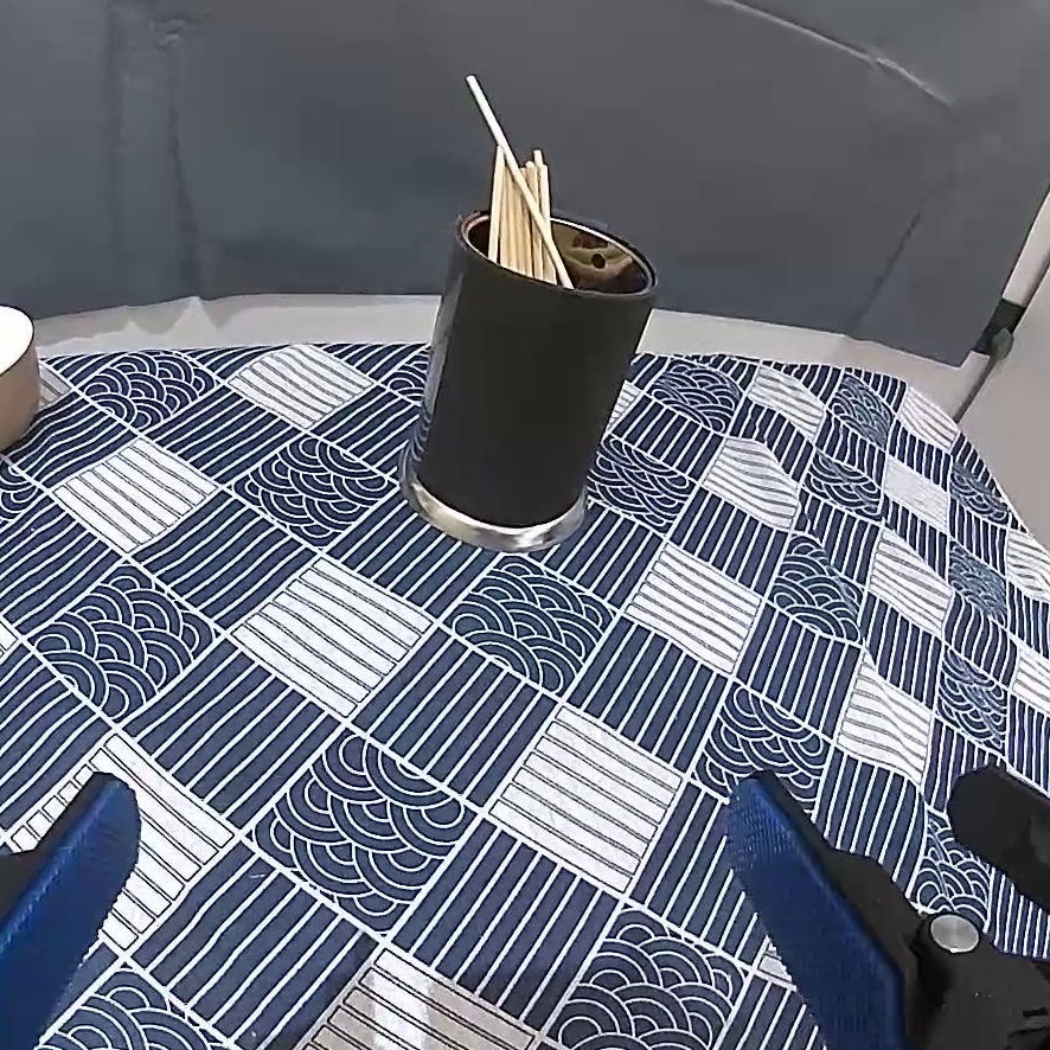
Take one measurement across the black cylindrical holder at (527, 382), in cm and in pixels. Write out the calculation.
Actual size ≈ 9.9 cm
Edge pixels: (430, 362), (614, 403)
Size in pixels = √((614 - 430)² + (403 - 362)²) = 189 px
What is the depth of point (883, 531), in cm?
48.7
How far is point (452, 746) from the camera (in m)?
0.335
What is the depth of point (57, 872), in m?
0.081
